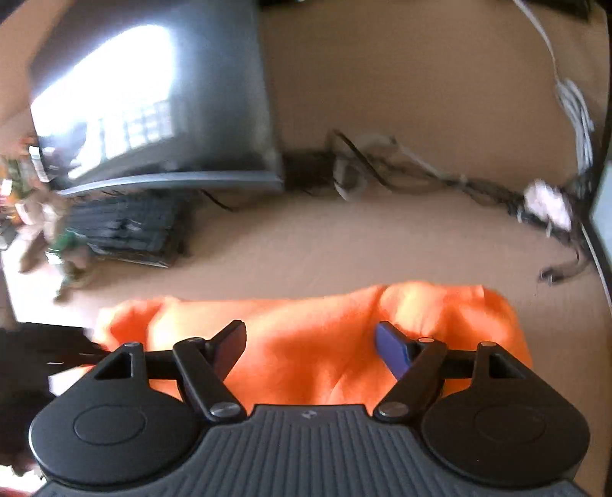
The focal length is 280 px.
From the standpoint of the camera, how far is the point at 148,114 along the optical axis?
0.27 metres

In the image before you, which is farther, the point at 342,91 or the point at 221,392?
the point at 342,91

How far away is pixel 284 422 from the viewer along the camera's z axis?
0.05 metres

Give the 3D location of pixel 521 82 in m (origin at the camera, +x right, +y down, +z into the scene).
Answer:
(0.267, -0.227, 0.234)

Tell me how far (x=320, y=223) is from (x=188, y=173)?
0.18 metres

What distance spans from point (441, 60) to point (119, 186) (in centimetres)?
51.2

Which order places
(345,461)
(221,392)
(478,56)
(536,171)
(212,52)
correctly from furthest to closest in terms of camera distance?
(536,171)
(478,56)
(212,52)
(221,392)
(345,461)

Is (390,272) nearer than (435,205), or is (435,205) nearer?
(390,272)

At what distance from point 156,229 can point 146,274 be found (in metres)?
0.07

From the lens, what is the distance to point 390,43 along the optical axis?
0.28 m

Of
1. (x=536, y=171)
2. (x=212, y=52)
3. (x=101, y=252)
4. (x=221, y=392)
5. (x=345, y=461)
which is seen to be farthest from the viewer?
(x=101, y=252)

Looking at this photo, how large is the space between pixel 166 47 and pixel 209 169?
154mm

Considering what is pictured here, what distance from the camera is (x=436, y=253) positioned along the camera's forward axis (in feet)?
0.95

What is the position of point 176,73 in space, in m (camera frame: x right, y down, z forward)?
(-0.141, -0.195, 0.225)

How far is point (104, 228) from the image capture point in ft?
1.31

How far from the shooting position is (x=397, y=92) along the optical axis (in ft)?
1.07

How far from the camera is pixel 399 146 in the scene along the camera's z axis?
370 millimetres

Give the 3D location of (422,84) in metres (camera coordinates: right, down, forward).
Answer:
(0.147, -0.234, 0.304)

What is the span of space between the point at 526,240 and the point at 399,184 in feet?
0.65

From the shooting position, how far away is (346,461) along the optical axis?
1.59 inches

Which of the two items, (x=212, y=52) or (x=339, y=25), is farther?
(x=339, y=25)

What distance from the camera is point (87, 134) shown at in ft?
1.12

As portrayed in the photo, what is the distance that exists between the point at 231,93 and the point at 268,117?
46 millimetres
